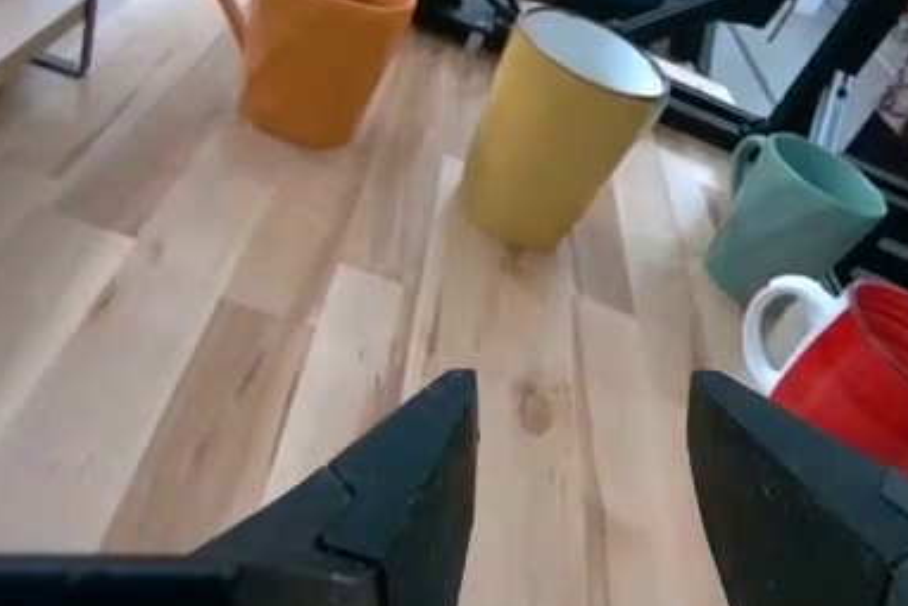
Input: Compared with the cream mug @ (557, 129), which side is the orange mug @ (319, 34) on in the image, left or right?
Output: left
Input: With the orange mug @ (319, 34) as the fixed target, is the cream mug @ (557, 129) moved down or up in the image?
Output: up
